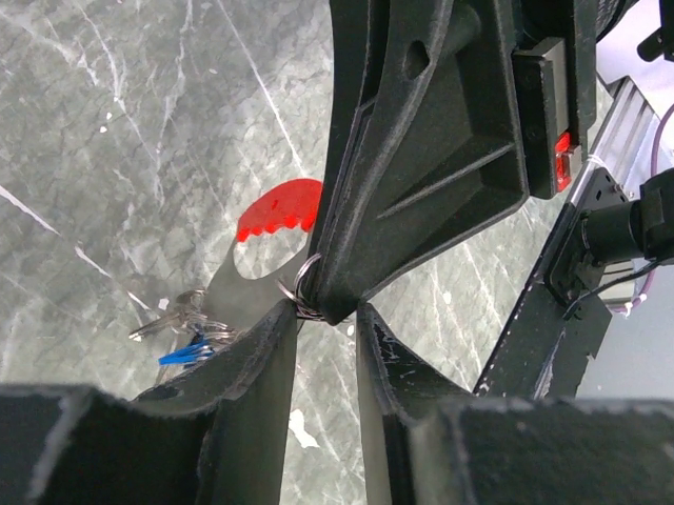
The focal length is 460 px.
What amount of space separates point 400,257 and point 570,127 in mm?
67

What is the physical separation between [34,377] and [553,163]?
11.34 inches

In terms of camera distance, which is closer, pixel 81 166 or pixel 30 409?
pixel 30 409

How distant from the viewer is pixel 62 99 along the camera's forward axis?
0.294m

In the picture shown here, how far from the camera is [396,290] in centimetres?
39.1

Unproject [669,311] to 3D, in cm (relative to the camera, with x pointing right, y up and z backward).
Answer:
(44.3, -7.9, -59.2)

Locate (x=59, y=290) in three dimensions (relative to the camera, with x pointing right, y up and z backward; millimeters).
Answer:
(-167, -23, -275)

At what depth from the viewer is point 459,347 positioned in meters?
0.413

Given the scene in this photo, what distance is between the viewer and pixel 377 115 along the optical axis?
12.7 centimetres

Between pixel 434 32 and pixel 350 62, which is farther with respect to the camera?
pixel 350 62

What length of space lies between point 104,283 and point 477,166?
24.4cm

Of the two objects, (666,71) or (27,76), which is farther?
(666,71)

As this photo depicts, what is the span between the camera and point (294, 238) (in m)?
0.354

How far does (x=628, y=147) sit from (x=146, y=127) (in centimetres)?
61.6

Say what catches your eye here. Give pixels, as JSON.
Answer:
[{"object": "keyring", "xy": [279, 214]}]

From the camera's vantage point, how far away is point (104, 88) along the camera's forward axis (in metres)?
0.307

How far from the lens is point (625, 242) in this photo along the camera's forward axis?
469mm

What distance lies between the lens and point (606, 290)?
52.9 cm
